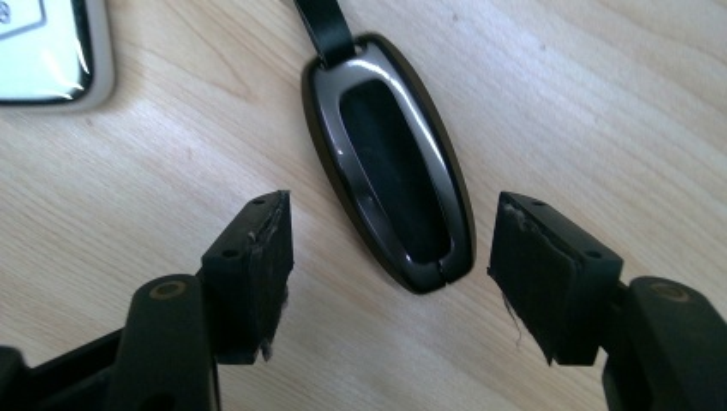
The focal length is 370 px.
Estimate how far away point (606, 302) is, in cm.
6.9
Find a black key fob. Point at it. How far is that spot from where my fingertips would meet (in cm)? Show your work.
Where the fingertips would meet: at (392, 227), depth ≈ 11.2 cm
Black key fob: at (383, 142), depth ≈ 11.9 cm
Forward = object depth − fingertip depth = 11.9 − 11.2 = 0.7 cm
Right of the fingertips ≈ -0.2 cm
Down from the fingertips ≈ -2.6 cm
Total distance = √(forward² + right² + down²) = √(0.7² + (-0.2)² + (-2.6)²) = 2.7 cm
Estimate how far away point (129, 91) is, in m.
0.13
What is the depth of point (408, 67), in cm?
11.7
